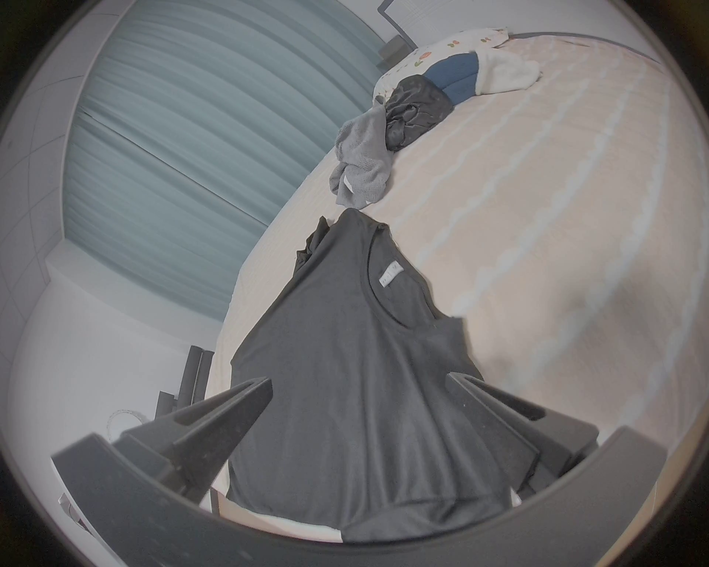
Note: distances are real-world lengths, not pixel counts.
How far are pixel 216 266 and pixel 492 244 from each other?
222.6 centimetres

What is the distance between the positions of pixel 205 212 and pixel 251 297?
1.274m

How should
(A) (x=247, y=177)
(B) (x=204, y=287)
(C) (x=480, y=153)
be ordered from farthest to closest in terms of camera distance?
(B) (x=204, y=287) → (A) (x=247, y=177) → (C) (x=480, y=153)

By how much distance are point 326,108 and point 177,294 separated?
8.218 feet

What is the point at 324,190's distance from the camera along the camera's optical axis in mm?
621

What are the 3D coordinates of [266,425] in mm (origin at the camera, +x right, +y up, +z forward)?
(-161, -259, 280)

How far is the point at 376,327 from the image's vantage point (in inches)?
8.22

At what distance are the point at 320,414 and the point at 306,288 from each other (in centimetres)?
22.6

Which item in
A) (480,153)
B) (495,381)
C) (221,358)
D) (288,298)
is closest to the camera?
(495,381)

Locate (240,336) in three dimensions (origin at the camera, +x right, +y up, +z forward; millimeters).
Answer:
(-410, -192, 613)

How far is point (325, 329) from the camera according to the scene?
0.896 feet

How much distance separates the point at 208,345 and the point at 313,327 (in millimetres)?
2586

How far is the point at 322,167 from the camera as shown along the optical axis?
89.6 cm

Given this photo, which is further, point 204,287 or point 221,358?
point 204,287

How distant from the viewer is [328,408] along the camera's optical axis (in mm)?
207

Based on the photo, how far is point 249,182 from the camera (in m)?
1.285

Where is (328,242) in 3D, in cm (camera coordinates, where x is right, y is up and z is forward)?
(-4.9, 7.7, 35.4)

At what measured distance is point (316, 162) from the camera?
130.1 cm

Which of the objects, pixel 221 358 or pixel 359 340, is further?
pixel 221 358

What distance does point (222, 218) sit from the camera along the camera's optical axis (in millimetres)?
1424

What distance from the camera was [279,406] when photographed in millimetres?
277

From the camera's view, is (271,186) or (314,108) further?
(271,186)

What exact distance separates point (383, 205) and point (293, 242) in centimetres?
37.9
